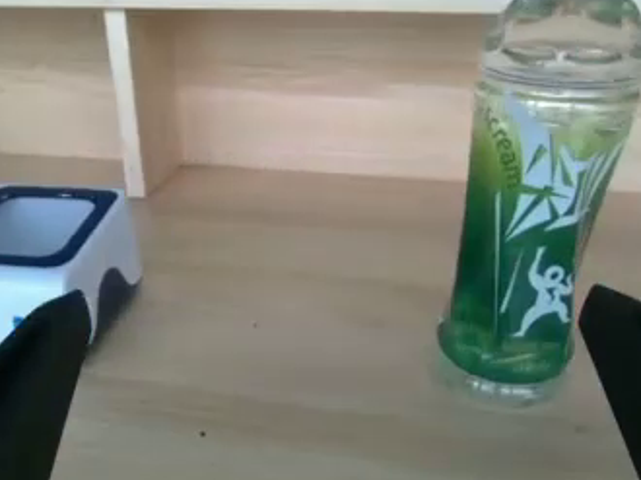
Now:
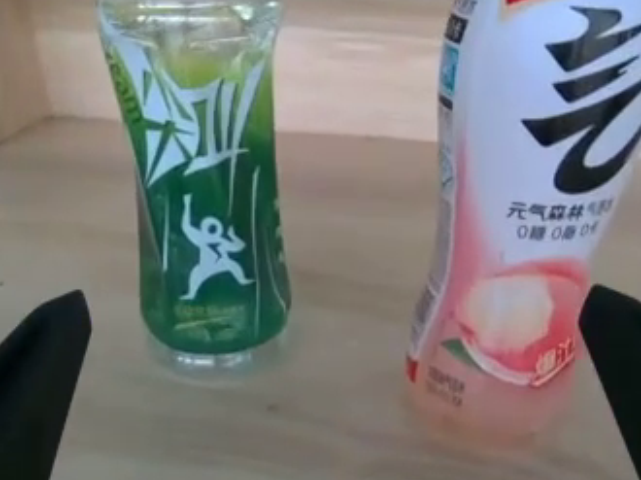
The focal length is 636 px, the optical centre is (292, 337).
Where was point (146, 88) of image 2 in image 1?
[535, 159]
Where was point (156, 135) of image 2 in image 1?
[529, 197]
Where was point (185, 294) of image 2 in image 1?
[516, 332]
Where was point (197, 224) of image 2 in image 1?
[542, 271]
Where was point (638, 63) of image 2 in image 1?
out of view
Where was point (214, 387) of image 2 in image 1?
[514, 412]
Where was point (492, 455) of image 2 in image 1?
out of view
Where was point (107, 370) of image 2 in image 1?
[409, 400]
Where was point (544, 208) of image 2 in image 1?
out of view
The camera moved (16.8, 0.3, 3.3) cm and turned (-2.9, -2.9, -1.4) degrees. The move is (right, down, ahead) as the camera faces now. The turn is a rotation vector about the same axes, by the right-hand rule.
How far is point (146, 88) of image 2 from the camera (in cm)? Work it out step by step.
Match in image 1: (535, 159)
Lens distortion: small
Without the rotation = (535, 159) rotated by (2.9, 2.9, 1.4) degrees = (582, 126)
Disparity in x = 582 - 146 = 436 px
Pixels from centre = 582 - 292 = 290 px
Depth = (focal length * move right - pixels from centre * move ahead) / disparity = (636 * 16.8 - 290 * 3.3) / 436 = (10684.8 - 957) / 436 = 9727.8 / 436 = 22.3 cm
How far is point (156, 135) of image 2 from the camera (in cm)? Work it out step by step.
Match in image 1: (529, 197)
Lens distortion: small
Without the rotation = (529, 197) rotated by (2.9, 2.9, 1.4) degrees = (574, 166)
Disparity in x = 574 - 156 = 418 px
Pixels from centre = 574 - 292 = 282 px
Depth = (focal length * move right - pixels from centre * move ahead) / disparity = (636 * 16.8 - 282 * 3.3) / 418 = (10684.8 - 930.6) / 418 = 9754.2 / 418 = 23.3 cm
